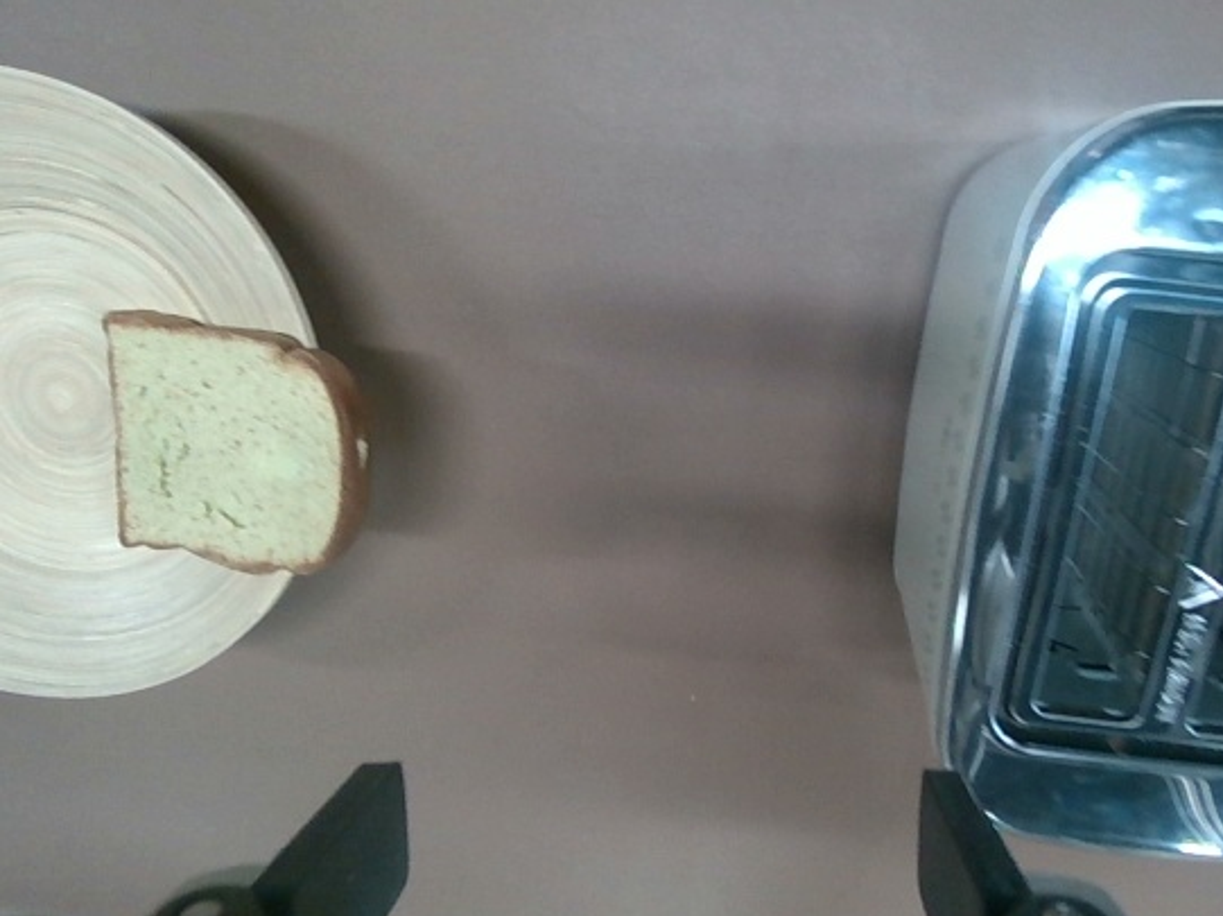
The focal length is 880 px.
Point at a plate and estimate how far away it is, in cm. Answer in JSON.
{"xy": [66, 333], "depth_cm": 46.7}
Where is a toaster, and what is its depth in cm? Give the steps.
Location: (1187, 514)
Edges: (1171, 105), (1171, 853)
Size in the image = 853 - 105 = 748 px
Physical size ≈ 25.0 cm
Distance from the camera = focal length * physical size / size in the image = 880 * 25.0 / 748 = 29.4 cm
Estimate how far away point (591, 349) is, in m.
0.459
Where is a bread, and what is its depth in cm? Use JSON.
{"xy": [224, 469], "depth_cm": 43.7}
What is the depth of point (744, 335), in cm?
45.0
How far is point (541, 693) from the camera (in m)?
0.519
